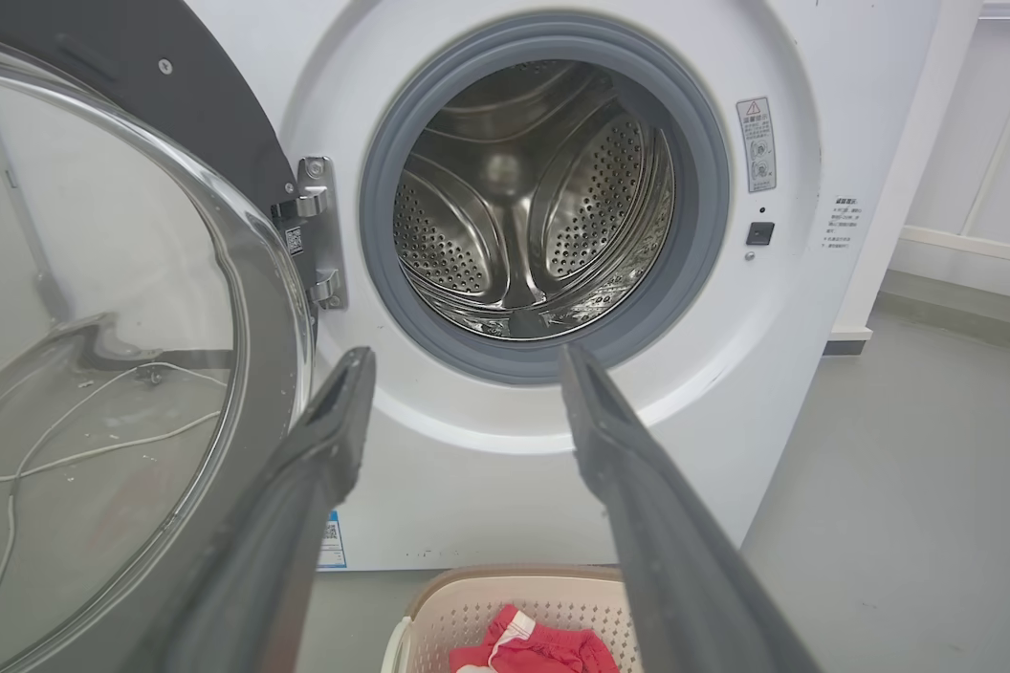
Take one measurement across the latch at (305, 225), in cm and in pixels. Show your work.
True size ≈ 12.1 cm
Opposite edges: (299, 164), (314, 302)
Size in the image = √((314 − 299)² + (302 − 164)²) = 139 px
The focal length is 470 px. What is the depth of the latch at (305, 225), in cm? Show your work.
Distance = focal length × true size ÷ size in the image = 470 × 12.1 ÷ 139 = 40.9 cm
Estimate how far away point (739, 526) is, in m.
0.605
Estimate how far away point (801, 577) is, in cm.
64.7
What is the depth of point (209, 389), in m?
0.306
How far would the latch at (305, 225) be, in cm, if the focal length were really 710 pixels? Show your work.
Distance = focal length × true size ÷ size in the image = 710 × 12.1 ÷ 139 = 61.8 cm
